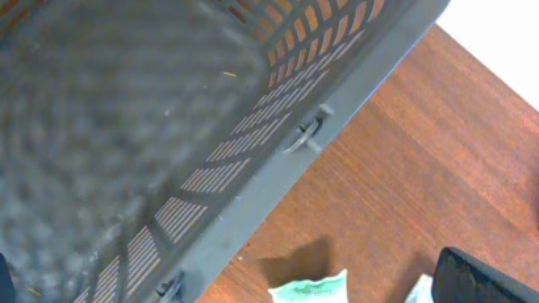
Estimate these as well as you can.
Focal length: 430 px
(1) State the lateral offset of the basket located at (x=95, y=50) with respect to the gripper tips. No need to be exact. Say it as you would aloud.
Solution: left: one hundred forty-two millimetres
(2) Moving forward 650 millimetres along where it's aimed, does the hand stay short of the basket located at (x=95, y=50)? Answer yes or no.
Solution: no
